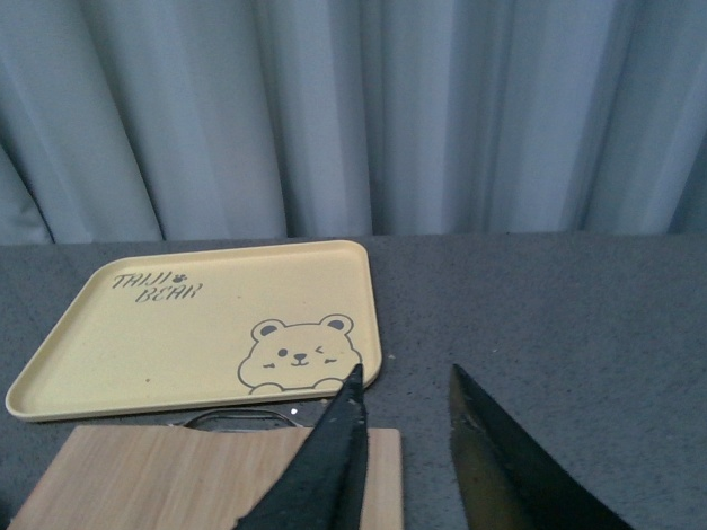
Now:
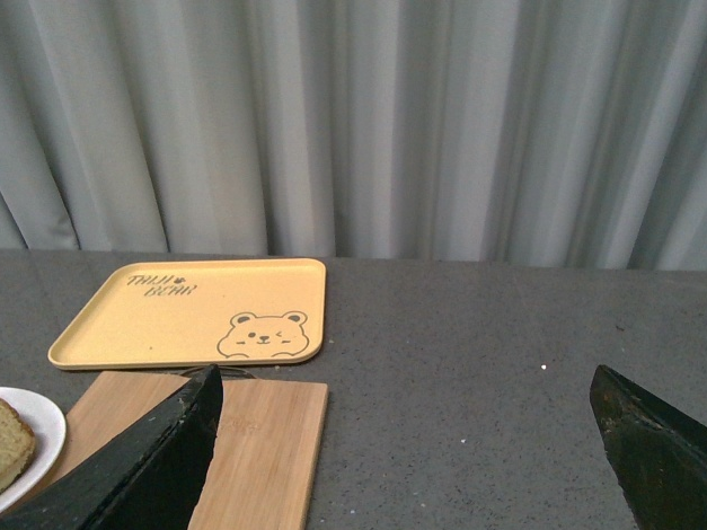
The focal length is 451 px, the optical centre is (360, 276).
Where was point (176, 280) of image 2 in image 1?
[175, 278]
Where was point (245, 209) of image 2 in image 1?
[256, 181]
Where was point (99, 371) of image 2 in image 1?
[76, 423]
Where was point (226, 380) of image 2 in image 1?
[252, 430]
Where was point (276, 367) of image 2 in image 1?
[323, 401]
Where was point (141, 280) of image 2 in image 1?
[130, 280]
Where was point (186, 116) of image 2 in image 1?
[170, 59]
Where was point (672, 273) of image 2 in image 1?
out of view
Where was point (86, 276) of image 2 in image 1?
[61, 279]
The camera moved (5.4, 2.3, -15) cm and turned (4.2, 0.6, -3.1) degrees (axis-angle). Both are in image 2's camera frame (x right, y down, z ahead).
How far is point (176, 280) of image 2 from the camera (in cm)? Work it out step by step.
Match in image 1: (175, 278)
Lens distortion: small
Without the rotation = (175, 278) rotated by (-4.2, -0.6, 3.1) degrees = (168, 301)
Shift in y = 301 - 280 = 21 px
Pixels from centre = 301 - 276 = 25 px
Depth = (focal length · move down - pixels from centre · move ahead) / shift = (451 · 2.3 - 25 · (-15)) / 21 = (1037.3 - (-375)) / 21 = 1412.3 / 21 = 67.3 cm
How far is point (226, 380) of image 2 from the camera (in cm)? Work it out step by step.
Match in image 1: (252, 430)
Lens distortion: small
Without the rotation = (252, 430) rotated by (-4.2, -0.6, 3.1) degrees = (235, 462)
Shift in y = 462 - 380 = 82 px
Pixels from centre = 462 - 276 = 186 px
Depth = (focal length · move down - pixels from centre · move ahead) / shift = (451 · 2.3 - 186 · (-15)) / 82 = (1037.3 - (-2790)) / 82 = 3827.3 / 82 = 46.7 cm
